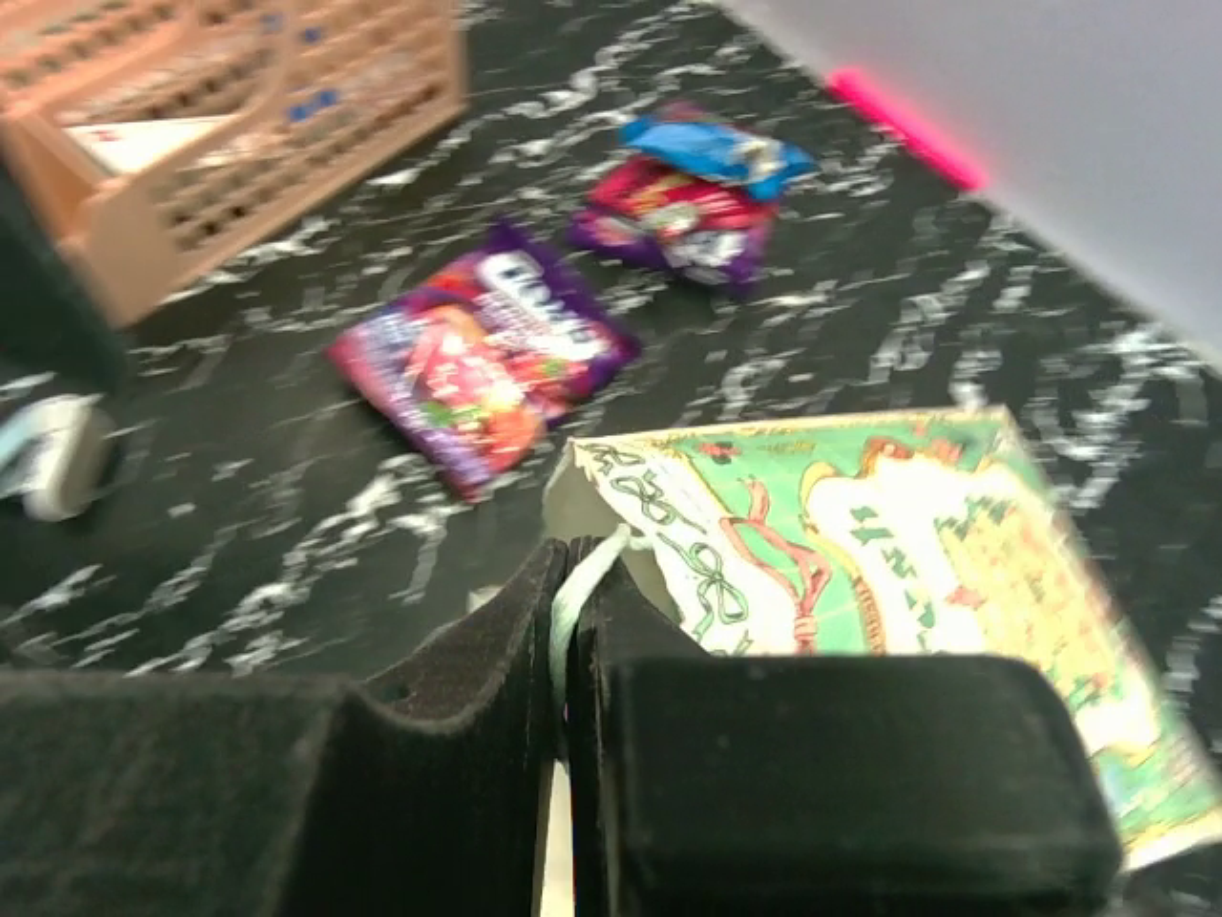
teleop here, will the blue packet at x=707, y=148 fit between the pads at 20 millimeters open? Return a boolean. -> false
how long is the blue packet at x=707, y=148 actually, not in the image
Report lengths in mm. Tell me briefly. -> Somewhere around 110 millimeters.
